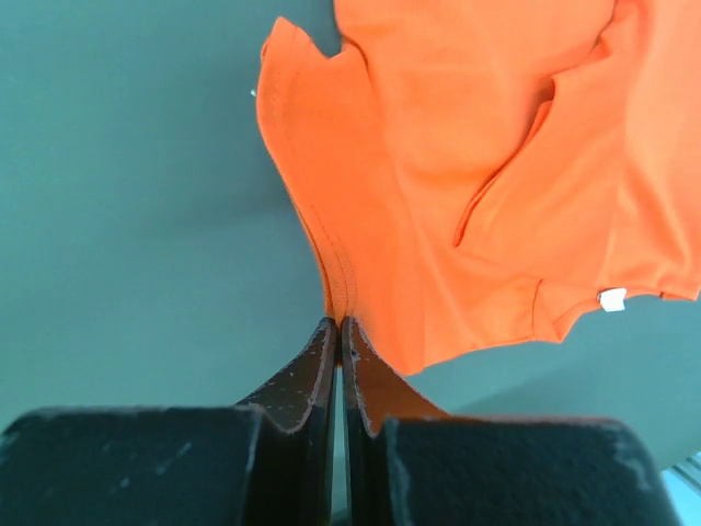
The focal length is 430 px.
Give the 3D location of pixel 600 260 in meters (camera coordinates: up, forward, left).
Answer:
(0.005, 0.333, -0.196)

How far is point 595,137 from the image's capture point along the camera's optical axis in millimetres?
280

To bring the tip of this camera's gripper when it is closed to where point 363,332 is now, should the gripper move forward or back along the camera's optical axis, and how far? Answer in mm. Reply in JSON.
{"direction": "back", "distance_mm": 22}

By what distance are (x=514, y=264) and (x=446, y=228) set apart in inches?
2.65

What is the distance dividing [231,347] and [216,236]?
70 mm

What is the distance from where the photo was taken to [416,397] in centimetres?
8.1

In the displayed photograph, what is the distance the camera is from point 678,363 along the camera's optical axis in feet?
1.475

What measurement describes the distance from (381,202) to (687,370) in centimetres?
44.4

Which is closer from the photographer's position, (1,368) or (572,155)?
(1,368)

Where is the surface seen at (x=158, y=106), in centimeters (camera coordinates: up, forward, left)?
(7.1, 19.0, 8.6)

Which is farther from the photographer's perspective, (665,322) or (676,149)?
(665,322)

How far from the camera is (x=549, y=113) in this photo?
0.836ft

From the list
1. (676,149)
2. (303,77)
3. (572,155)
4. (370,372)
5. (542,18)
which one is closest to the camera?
(370,372)

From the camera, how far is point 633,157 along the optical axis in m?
0.302

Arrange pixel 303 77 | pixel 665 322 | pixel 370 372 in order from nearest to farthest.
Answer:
pixel 370 372 → pixel 303 77 → pixel 665 322

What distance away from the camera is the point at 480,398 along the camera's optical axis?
0.353m

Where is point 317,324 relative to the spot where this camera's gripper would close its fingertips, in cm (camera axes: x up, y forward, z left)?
(-1.6, 11.8, 1.7)

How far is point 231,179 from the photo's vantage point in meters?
0.214

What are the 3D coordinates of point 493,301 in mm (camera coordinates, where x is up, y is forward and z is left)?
(-26, 313, -104)

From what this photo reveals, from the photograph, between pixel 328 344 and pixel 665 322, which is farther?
pixel 665 322

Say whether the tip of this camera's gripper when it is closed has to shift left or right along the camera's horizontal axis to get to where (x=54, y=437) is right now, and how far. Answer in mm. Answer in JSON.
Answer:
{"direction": "left", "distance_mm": 19}

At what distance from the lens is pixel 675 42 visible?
277 millimetres

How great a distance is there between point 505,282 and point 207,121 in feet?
0.735

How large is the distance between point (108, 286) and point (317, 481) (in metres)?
0.199

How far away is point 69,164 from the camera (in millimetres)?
187

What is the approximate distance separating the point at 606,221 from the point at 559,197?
5.6cm

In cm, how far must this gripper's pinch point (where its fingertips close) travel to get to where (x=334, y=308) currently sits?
1.0
